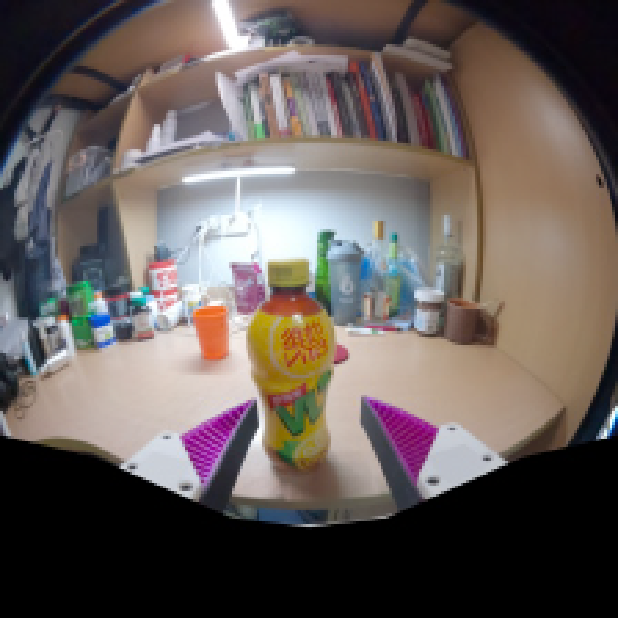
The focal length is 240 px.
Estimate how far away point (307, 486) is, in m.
0.189
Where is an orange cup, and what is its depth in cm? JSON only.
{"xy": [211, 329], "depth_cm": 43.0}
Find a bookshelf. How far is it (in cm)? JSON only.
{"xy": [332, 106], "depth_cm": 44.3}
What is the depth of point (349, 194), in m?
0.812
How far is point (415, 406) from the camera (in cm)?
30.7
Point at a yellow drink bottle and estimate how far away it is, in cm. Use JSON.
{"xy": [293, 373], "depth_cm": 16.0}
